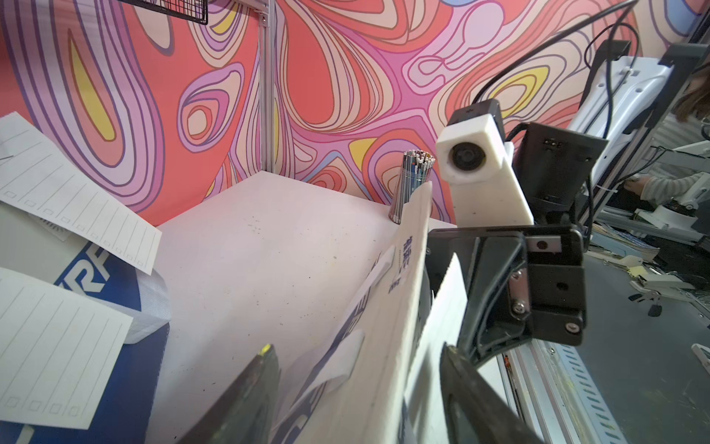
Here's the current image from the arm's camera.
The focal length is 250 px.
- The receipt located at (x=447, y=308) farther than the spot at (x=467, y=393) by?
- about 2 inches
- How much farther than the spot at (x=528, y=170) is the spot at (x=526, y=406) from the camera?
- about 5 inches
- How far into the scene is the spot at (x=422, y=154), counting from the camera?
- about 26 inches
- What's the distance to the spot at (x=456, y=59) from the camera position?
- about 26 inches
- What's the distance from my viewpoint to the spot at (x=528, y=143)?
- about 9 inches
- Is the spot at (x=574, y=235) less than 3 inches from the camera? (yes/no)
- no
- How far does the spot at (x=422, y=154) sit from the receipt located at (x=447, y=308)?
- about 23 inches
